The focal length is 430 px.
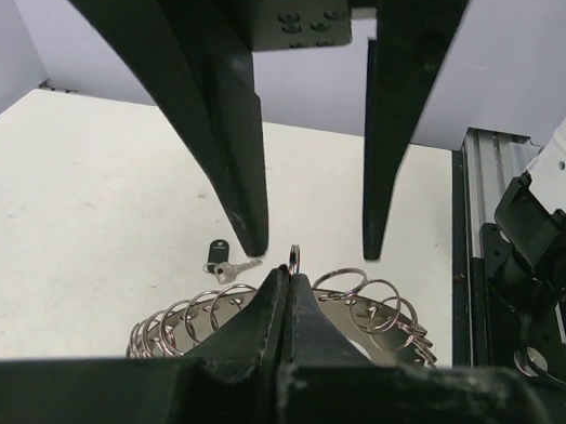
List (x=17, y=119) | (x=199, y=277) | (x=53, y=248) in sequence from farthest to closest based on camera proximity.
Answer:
1. (x=17, y=119)
2. (x=53, y=248)
3. (x=199, y=277)

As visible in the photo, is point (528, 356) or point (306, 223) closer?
point (528, 356)

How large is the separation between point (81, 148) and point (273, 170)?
28.3 centimetres

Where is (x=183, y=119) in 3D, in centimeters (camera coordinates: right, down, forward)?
(-2.7, -2.5, 11.9)

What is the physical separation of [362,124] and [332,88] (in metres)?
0.075

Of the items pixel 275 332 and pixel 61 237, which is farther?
pixel 61 237

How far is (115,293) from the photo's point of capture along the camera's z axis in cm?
45.2

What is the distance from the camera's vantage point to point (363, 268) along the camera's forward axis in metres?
0.469

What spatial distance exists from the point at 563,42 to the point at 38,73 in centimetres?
82.6

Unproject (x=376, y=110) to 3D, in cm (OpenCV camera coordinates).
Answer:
(2.4, -2.6, 11.0)

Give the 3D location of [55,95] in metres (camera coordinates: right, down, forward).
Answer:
(-0.380, -0.194, 0.737)

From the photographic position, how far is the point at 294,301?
11.2 centimetres

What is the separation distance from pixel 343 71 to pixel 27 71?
54.0 cm

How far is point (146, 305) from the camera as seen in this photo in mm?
442

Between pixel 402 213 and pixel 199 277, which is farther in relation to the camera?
pixel 402 213

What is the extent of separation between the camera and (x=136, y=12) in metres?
0.096

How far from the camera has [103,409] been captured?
32 mm

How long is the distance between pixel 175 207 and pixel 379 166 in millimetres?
451

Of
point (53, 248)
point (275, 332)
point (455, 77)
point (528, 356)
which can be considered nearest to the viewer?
point (275, 332)

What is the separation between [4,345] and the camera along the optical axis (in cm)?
41.2

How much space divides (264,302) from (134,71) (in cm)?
6.7

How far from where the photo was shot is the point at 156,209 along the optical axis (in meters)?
0.542

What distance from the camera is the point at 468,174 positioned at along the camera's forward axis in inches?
23.04
